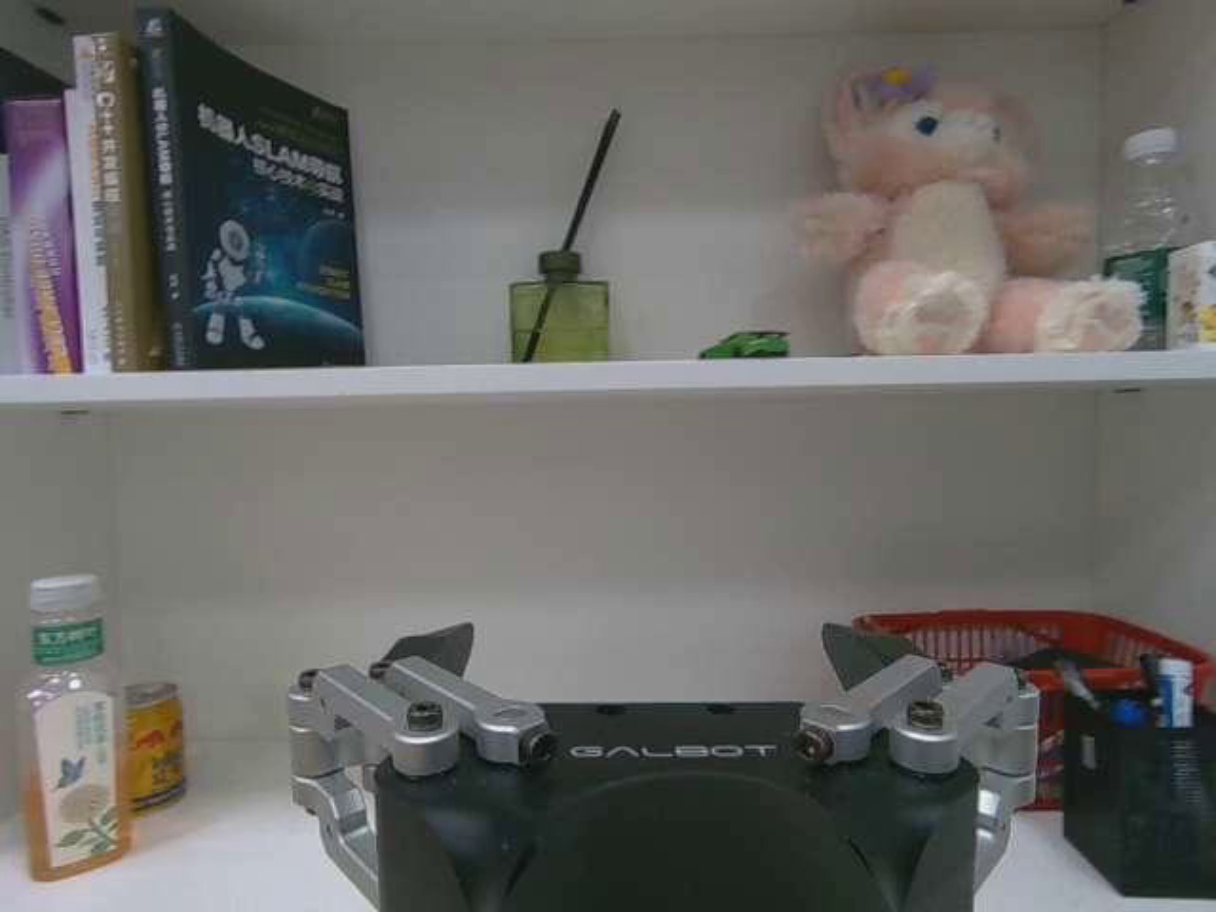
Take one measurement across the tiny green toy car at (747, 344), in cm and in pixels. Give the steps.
Physical size ≈ 5.1 cm
Endpoints: (715, 344), (787, 344)
Size in pixels = 787 - 715 = 72 px
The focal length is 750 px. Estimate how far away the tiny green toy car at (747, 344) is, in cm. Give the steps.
Distance from the camera = focal length · physical size / size in pixels = 750 · 5.1 / 72 = 53.1 cm
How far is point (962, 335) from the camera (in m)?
0.508
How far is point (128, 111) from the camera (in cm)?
51.0
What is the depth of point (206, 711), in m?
0.728
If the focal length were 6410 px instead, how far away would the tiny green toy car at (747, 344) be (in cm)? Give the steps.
Distance from the camera = focal length · physical size / size in pixels = 6410 · 5.1 / 72 = 454.0 cm
